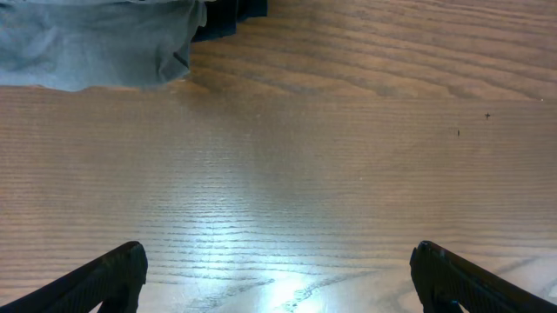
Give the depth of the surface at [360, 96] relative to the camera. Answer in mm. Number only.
275

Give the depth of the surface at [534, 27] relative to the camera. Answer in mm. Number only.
296

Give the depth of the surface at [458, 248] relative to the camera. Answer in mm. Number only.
307

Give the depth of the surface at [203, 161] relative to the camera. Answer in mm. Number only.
260

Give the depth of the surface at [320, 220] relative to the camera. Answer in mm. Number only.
281

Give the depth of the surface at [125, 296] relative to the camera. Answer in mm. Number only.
84

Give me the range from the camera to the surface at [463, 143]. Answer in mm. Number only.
296

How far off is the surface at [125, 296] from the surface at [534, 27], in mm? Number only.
419

